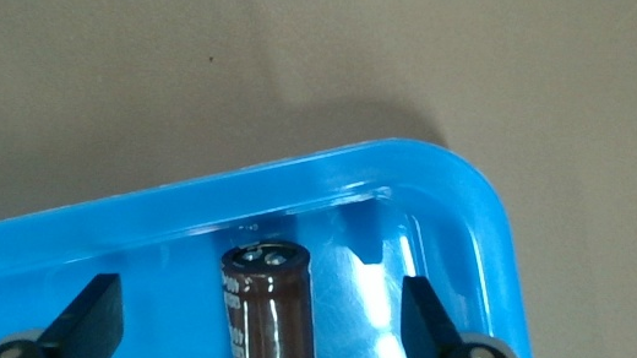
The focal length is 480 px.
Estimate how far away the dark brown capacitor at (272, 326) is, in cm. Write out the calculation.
Real span ≈ 2.6 cm
Opposite edges: (229, 329), (312, 324)
Span in the image = √((312 − 229)² + (329 − 324)²) = 83 px
Distance = focal length × real span ÷ span in the image = 480 × 2.6 ÷ 83 = 15.0 cm
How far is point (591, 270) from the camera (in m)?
0.178
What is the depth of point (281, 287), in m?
0.145
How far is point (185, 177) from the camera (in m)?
0.170
